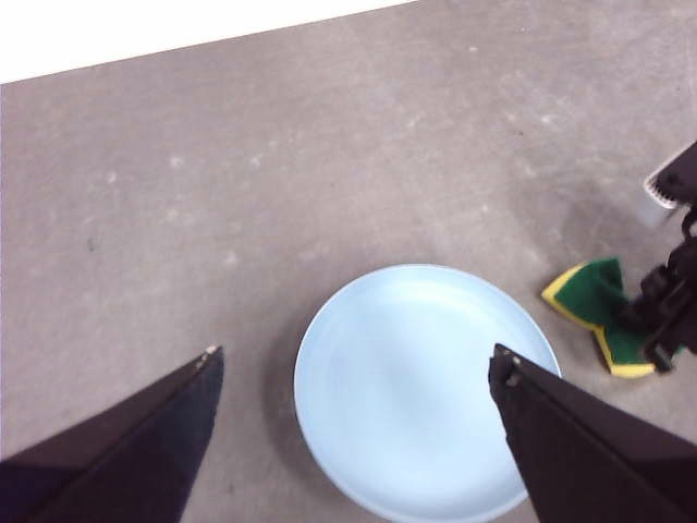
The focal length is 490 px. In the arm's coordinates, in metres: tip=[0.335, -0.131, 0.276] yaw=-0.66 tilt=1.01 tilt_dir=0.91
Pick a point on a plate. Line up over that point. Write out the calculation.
Plate: at (398, 414)
Spot straight below the gripper: below the image
Offset right in the image ≈ 0.032 m
Offset up in the image ≈ 0.087 m
Image right, in the arm's axes = (cos(yaw), sin(yaw)) = (cos(-0.66), sin(-0.66)) = (0.790, -0.613)
Image up, in the arm's axes = (-sin(yaw), cos(yaw)) = (0.613, 0.790)
Move = offset right · image right + offset up · image up = 0.032 · (0.790, -0.613) + 0.087 · (0.613, 0.790) = (0.079, 0.049) m
New position = tip + move = (0.335, -0.131) + (0.079, 0.049) = (0.414, -0.082) m
Distance to move = √(0.079² + 0.049²) = 0.093 m
Lined up before the move (within 0.02 m)? 0.093 ≥ 0.02, so no
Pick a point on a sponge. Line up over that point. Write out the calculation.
Sponge: at (586, 293)
Spot straight below the gripper: below the image
Offset right in the image ≈ 0.189 m
Offset up in the image ≈ 0.179 m
Image right, in the arm's axes = (cos(yaw), sin(yaw)) = (cos(-0.66), sin(-0.66)) = (0.790, -0.613)
Image up, in the arm's axes = (-sin(yaw), cos(yaw)) = (0.613, 0.790)
Move = offset right · image right + offset up · image up = 0.189 · (0.790, -0.613) + 0.179 · (0.613, 0.790) = (0.259, 0.026) m
New position = tip + move = (0.335, -0.131) + (0.259, 0.026) = (0.594, -0.105) m
Distance to move = √(0.259² + 0.026²) = 0.260 m
Lined up before the move (within 0.02 m)? 0.260 ≥ 0.02, so no
